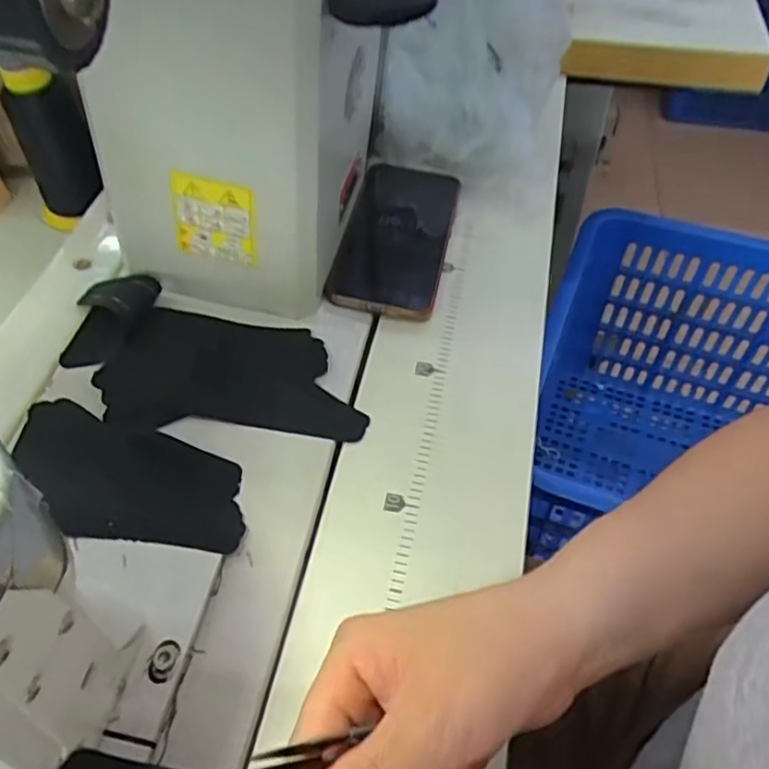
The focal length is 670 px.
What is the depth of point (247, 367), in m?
0.41
